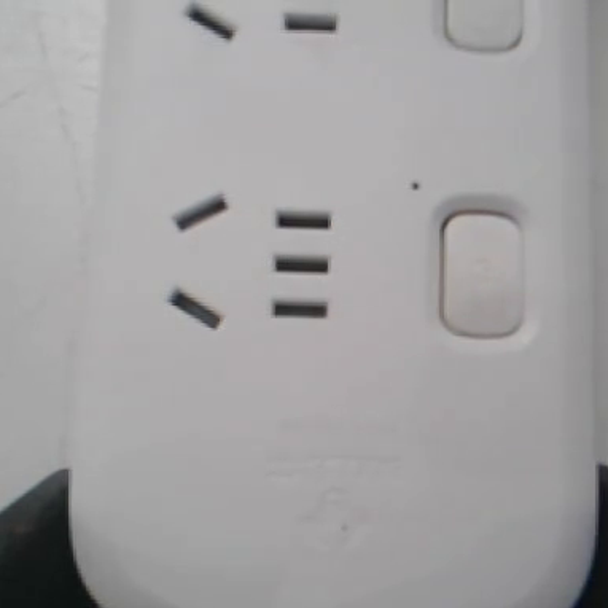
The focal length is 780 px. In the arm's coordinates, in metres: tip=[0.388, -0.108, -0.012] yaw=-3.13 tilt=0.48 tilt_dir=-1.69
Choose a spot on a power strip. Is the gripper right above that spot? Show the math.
Power strip: at (328, 414)
Spot straight below the gripper: (335, 555)
Error right in the picture ≈ -0.003 m
Error up in the picture ≈ 0.021 m
Picture right, in the arm's axes = (cos(yaw), sin(yaw)) = (cos(-3.13), sin(-3.13)) = (-1.000, -0.012)
Picture up, in the arm's axes = (-sin(yaw), cos(yaw)) = (0.012, -1.000)
Move = error right * picture right + error up * picture up = -0.003 * (-1.000, -0.012) + 0.021 * (0.012, -1.000) = (0.003, -0.021) m
New position = tip + move = (0.388, -0.108) + (0.003, -0.021) = (0.391, -0.129) m
Distance to move = sqrt(0.003^2 + (-0.021)^2) = 0.021 m
Lined up (within 0.02 m)? 0.021 >= 0.02, so no
